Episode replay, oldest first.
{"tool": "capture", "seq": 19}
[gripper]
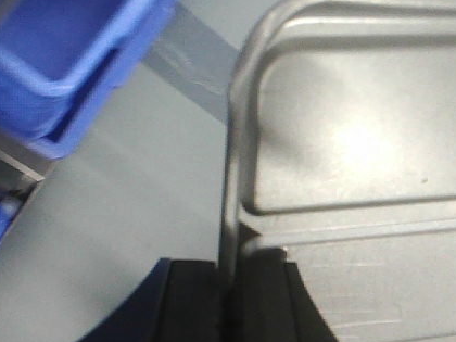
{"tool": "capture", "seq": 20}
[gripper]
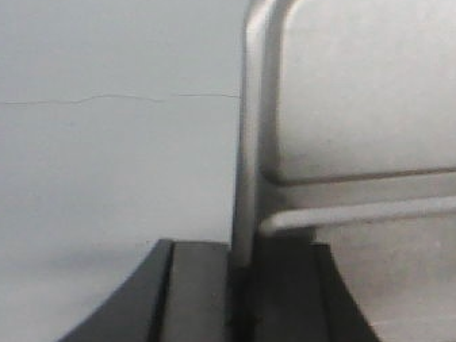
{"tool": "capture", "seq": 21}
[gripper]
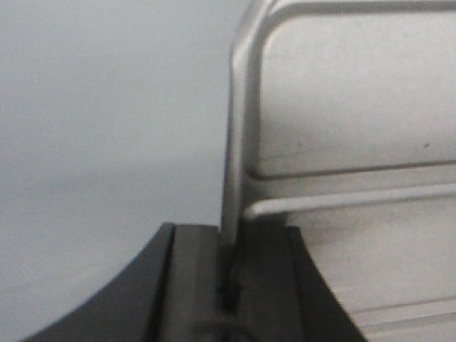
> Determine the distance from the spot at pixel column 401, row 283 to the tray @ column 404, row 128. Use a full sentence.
The actual distance between the spot at pixel column 401, row 283 and the tray @ column 404, row 128 is close to 0.049 m.
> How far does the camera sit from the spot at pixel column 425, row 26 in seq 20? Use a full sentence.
The z-distance from the camera to the spot at pixel column 425, row 26 in seq 20 is 0.131 m.
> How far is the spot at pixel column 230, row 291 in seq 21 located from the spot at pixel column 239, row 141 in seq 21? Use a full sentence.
The vector from the spot at pixel column 230, row 291 in seq 21 to the spot at pixel column 239, row 141 in seq 21 has a length of 0.033 m.
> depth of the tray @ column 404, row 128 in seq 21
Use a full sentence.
The distance between the camera and the tray @ column 404, row 128 in seq 21 comes out to 0.145 m.
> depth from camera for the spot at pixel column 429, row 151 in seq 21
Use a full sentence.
Relative to the camera, the spot at pixel column 429, row 151 in seq 21 sits at a depth of 0.148 m.
